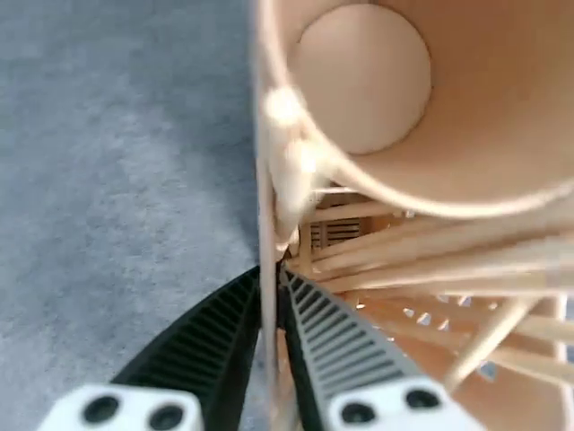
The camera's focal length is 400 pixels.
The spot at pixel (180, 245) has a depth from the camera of 25.5 centimeters.
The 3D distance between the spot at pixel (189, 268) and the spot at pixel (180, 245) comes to 1.6 centimeters.
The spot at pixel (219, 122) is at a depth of 24.4 centimeters.
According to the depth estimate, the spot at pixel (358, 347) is 9.3 centimeters from the camera.
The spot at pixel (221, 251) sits 25.5 centimeters from the camera.
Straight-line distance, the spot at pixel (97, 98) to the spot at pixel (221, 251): 11.8 centimeters.
